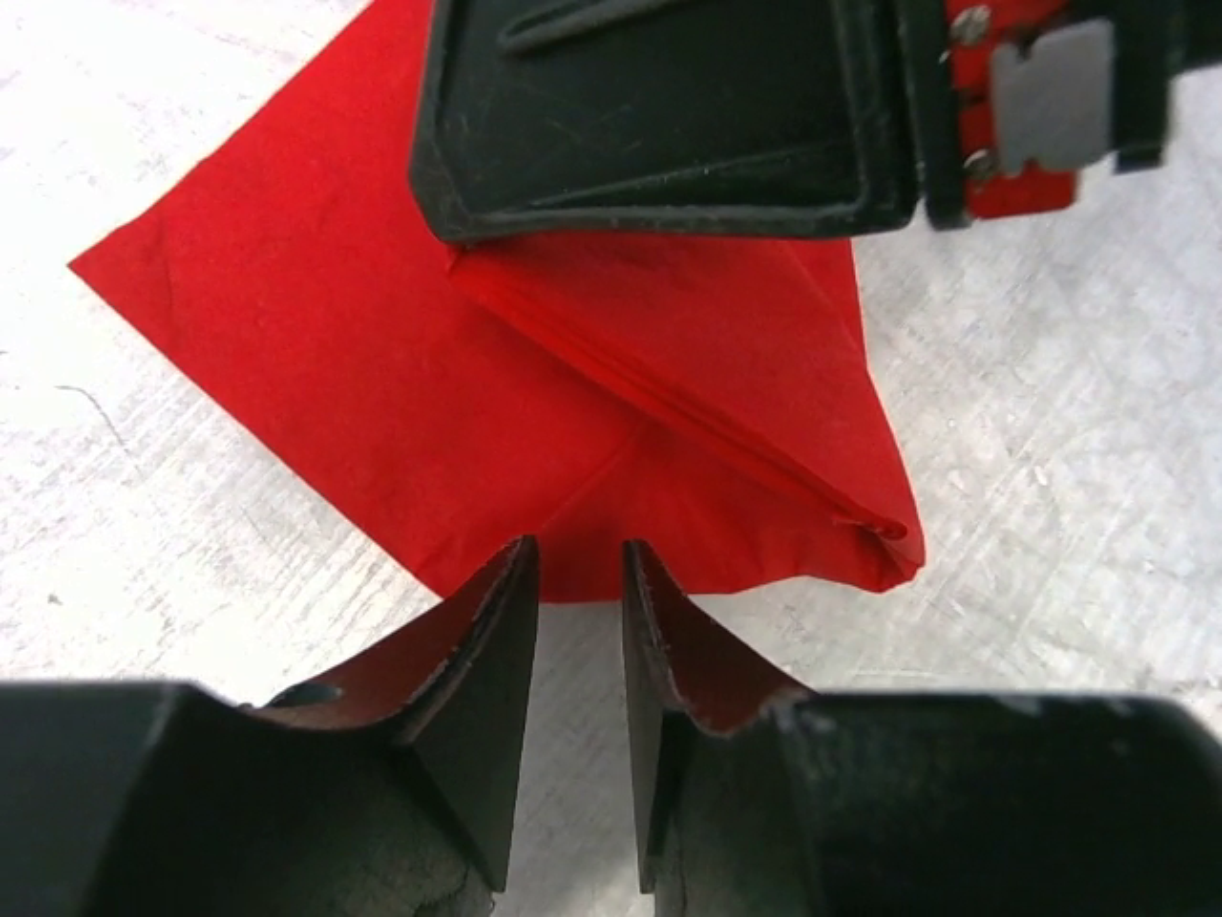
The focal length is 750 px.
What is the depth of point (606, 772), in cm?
15.5
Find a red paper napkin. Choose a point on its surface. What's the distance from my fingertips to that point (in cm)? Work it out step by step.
Where the fingertips would meet: at (581, 553), depth ≈ 14.9 cm
Red paper napkin: at (524, 390), depth ≈ 16.4 cm
Ahead = object depth - fingertip depth = 16.4 - 14.9 = 1.5 cm
Right of the fingertips ≈ -1.3 cm
Down from the fingertips ≈ -3.4 cm
Straight-line distance = √(ahead² + right² + down²) = √(1.5² + (-1.3)² + (-3.4)²) = 3.9 cm
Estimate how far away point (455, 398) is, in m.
0.16
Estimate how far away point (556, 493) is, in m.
0.16
